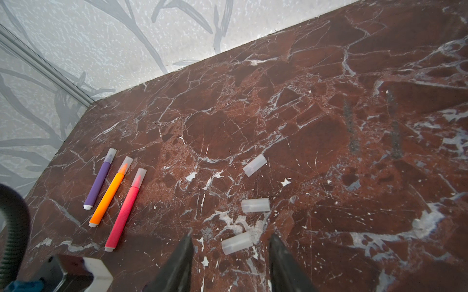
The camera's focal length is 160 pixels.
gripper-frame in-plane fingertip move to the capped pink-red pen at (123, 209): Left: 7 inches, then down: 5 inches.
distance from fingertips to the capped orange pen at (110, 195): 13 inches.
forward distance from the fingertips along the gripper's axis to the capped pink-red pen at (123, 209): 6 inches.
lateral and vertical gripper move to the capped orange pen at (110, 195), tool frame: Left: 9 inches, then down: 5 inches.
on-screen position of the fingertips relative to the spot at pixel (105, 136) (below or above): Below.
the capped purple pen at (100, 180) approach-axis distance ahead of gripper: 9 inches.
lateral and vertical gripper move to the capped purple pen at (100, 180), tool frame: Left: 11 inches, then down: 5 inches.
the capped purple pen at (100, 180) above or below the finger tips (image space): Above.
